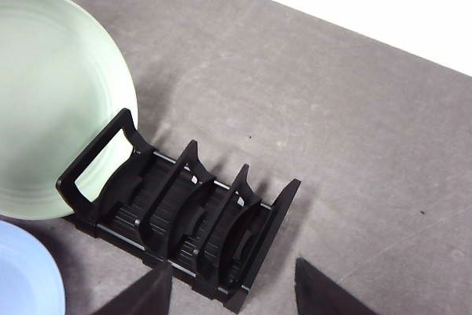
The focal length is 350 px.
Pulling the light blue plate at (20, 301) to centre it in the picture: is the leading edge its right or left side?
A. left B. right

B. right

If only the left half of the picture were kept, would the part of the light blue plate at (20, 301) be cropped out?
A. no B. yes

A. no

